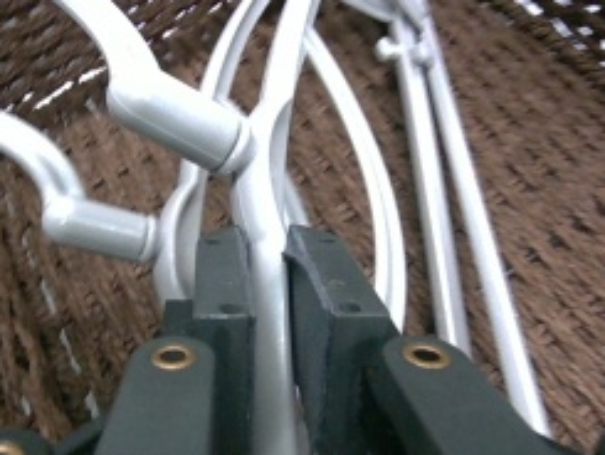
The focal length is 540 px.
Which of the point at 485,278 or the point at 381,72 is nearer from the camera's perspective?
the point at 485,278

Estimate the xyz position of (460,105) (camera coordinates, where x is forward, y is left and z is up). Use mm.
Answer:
(240, -65, 52)

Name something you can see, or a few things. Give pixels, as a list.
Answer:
- white hanger (267, 186)

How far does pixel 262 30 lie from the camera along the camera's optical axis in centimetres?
26.3

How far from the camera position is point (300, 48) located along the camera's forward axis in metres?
0.148

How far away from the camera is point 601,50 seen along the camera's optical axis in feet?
0.774

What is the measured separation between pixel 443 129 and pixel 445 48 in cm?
5.5

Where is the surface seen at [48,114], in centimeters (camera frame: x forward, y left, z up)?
(24.2, 12.2, 5.4)

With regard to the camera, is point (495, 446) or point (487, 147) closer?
point (495, 446)

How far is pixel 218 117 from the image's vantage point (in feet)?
0.332

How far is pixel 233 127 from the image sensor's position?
104 mm

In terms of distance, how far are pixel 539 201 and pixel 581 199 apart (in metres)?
0.015

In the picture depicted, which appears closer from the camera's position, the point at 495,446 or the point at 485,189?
the point at 495,446

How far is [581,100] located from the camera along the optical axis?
0.780ft

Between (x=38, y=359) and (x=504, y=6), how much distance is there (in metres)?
0.248

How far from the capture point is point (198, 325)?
74mm

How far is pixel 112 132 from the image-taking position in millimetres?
237

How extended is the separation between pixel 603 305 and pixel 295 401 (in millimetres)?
145
